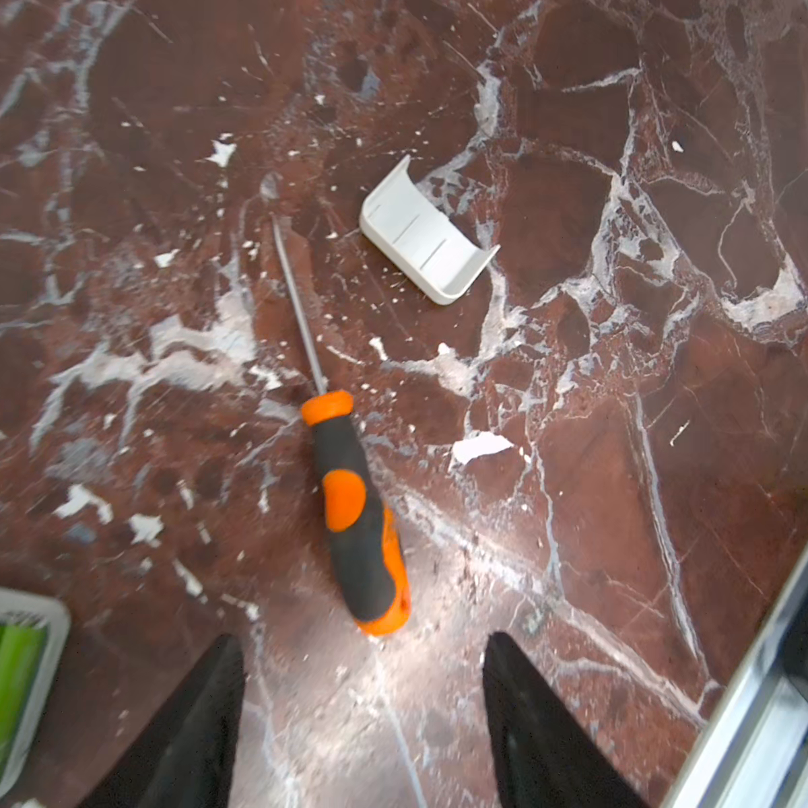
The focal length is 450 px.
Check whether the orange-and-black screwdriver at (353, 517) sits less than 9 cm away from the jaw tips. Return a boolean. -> true
